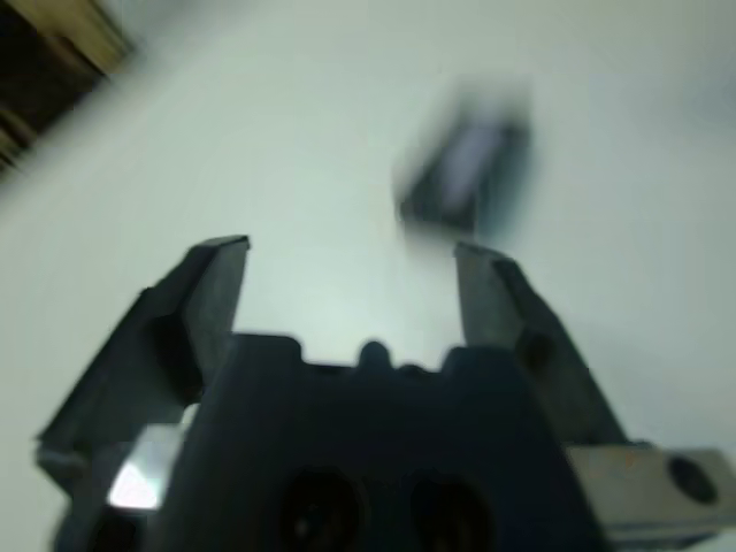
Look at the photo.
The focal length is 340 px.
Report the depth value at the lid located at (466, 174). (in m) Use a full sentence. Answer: From the lens, the lid located at (466, 174) is about 0.214 m away.
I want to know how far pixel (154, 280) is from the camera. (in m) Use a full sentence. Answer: Looking through the camera, pixel (154, 280) is about 0.276 m away.
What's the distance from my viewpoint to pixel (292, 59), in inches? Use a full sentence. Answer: In this image, the depth of pixel (292, 59) is roughly 16.8 in.
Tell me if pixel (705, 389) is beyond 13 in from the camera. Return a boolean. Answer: false
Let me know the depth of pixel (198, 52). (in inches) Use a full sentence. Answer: The depth of pixel (198, 52) is 21.7 in.
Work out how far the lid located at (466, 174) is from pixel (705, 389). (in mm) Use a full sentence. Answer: A string stretched from the lid located at (466, 174) to pixel (705, 389) would measure 157 mm.
